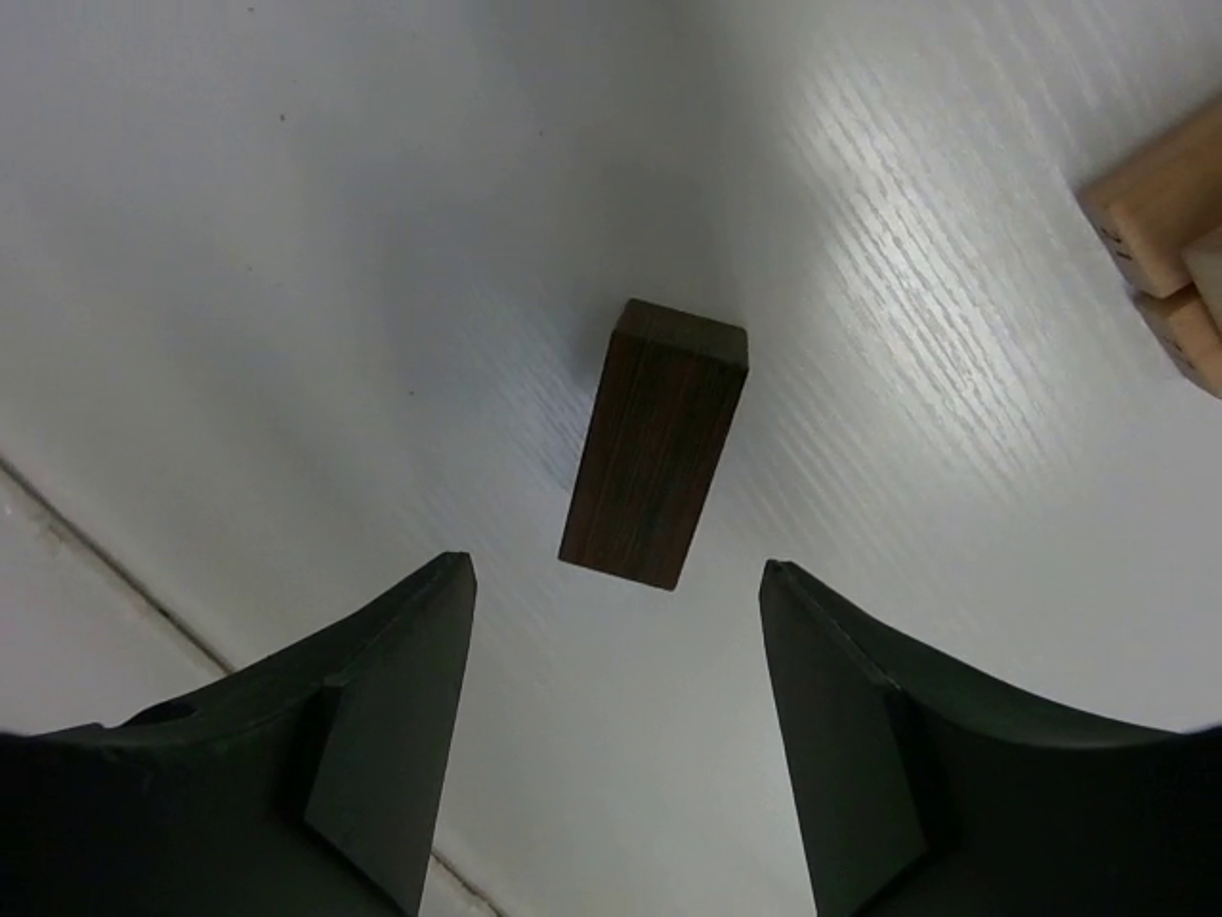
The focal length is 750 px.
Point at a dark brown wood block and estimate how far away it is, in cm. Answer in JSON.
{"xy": [676, 363], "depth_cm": 15.5}
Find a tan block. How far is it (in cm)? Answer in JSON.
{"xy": [1159, 201], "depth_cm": 14.5}
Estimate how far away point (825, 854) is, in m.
0.105
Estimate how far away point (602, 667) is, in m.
0.229
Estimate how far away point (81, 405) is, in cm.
21.2
